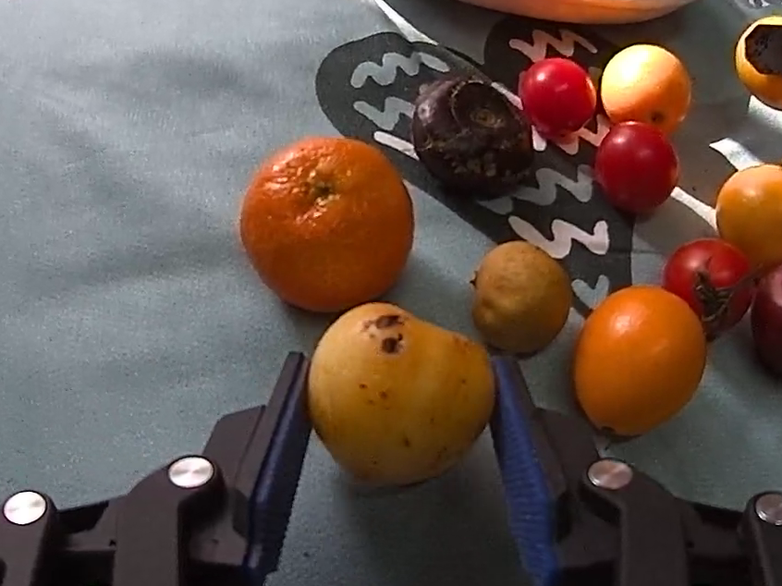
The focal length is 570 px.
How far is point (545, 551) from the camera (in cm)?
6.6
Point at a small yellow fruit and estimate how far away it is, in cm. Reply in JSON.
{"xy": [524, 291], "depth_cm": 14.0}
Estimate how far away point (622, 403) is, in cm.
12.4
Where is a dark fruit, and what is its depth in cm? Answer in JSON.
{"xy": [468, 133], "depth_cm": 17.6}
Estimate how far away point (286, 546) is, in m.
0.11
